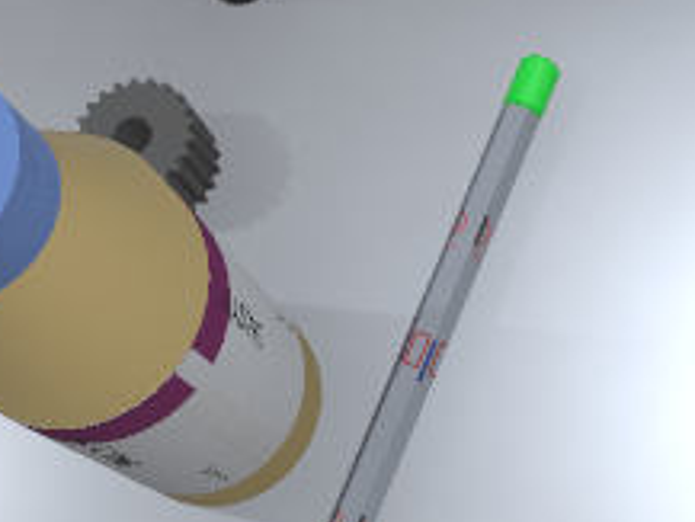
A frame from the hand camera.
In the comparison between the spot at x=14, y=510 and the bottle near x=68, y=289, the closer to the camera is the bottle near x=68, y=289.
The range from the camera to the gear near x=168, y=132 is 30.1 cm.
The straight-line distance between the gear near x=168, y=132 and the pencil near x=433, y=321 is 7.3 cm.
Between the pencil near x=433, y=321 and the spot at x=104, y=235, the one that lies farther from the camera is the pencil near x=433, y=321.
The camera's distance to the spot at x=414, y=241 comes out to 29.9 cm.
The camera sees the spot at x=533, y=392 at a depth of 28.2 cm.
